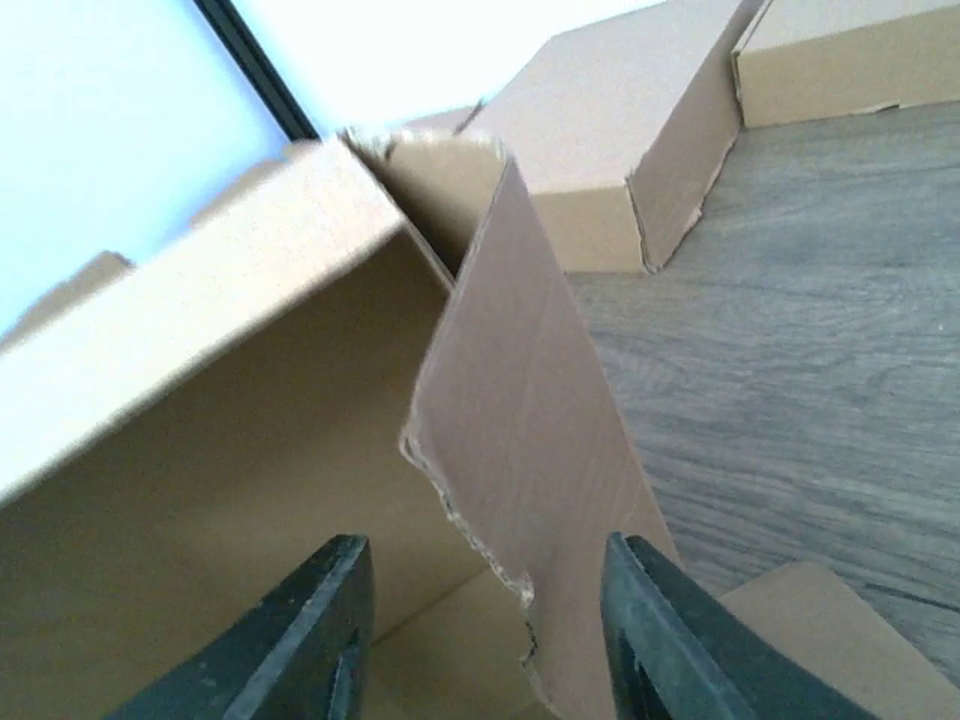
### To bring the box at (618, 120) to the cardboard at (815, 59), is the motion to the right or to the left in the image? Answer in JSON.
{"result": "right"}

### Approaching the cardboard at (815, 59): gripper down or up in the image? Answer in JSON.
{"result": "up"}

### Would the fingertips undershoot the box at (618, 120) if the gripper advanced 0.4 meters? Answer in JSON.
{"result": false}

